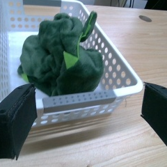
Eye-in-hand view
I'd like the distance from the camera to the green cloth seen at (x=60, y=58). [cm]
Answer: 18.3
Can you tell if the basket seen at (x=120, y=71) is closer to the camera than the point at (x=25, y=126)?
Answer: no
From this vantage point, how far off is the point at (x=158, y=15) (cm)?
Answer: 61.4
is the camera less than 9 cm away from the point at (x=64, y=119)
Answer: no
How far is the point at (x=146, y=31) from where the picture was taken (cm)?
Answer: 48.1
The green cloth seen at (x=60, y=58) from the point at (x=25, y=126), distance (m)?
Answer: 0.119
